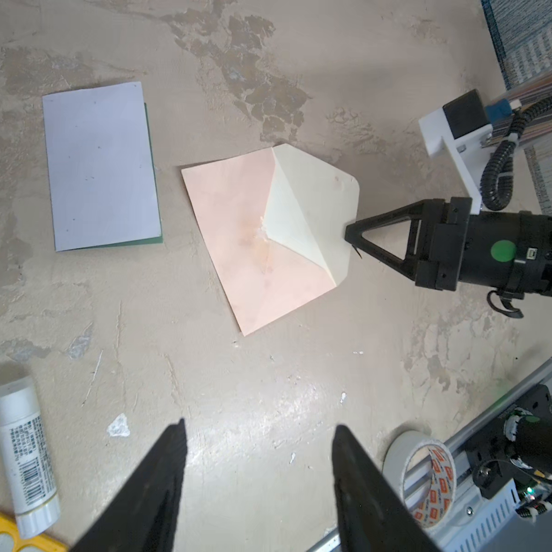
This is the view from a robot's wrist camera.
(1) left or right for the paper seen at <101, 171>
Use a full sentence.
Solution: To reach the paper seen at <101, 171>, the hand has to go left.
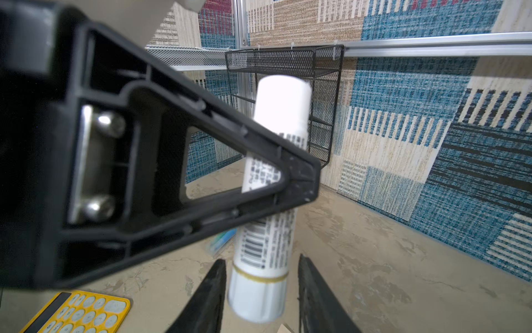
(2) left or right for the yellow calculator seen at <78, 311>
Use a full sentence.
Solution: To reach the yellow calculator seen at <78, 311>, the hand has to go left.
